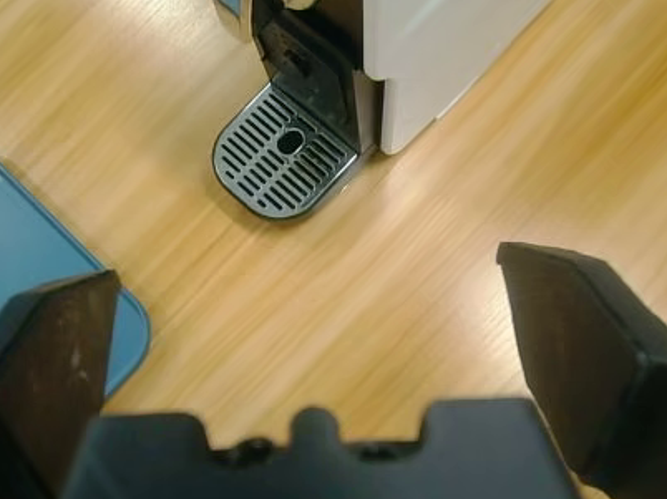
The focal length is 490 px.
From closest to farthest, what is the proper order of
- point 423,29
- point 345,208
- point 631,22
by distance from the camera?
1. point 423,29
2. point 345,208
3. point 631,22

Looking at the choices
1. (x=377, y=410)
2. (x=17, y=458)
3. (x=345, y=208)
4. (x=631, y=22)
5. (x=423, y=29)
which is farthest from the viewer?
(x=631, y=22)

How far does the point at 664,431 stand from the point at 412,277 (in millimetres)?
255

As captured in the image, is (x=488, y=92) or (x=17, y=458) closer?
(x=17, y=458)

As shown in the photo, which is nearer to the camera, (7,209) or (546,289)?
(546,289)

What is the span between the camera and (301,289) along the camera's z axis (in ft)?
1.088

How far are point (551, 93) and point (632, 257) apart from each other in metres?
0.124

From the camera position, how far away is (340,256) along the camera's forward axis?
0.336 m

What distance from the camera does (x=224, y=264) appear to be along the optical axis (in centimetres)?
34.0

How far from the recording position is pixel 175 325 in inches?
12.97

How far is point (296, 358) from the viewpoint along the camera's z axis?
12.54 inches

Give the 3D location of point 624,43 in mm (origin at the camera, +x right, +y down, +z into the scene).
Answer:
(201, -141, 367)

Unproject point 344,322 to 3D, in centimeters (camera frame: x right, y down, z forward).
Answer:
(0.7, 4.8, 32.4)

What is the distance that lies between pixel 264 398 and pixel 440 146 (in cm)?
20.9

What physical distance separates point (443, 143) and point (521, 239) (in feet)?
0.278

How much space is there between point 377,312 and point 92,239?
8.28 inches

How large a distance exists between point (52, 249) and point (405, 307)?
0.835 feet

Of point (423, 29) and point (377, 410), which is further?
point (377, 410)

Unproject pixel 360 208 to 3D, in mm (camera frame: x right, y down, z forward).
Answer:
(19, -28, 345)

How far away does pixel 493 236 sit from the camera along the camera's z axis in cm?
33.4

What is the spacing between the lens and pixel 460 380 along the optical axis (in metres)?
0.309

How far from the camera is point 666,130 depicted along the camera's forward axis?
34.8 centimetres

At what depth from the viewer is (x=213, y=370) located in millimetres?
319
